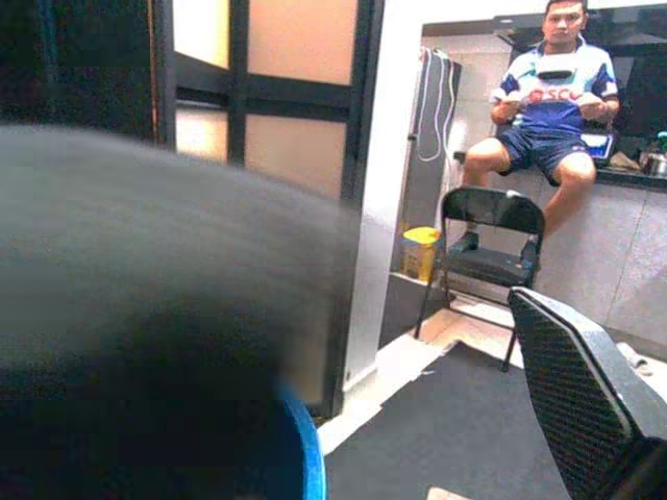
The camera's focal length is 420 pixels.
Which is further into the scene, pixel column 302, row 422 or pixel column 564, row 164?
pixel column 564, row 164
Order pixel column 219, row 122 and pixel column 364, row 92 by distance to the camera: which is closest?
pixel column 219, row 122
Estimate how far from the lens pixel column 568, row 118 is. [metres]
1.65
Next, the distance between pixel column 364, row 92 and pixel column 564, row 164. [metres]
0.97
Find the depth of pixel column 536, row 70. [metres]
1.68
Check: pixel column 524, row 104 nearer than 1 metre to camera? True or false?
False.
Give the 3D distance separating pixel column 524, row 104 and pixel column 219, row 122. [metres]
1.38
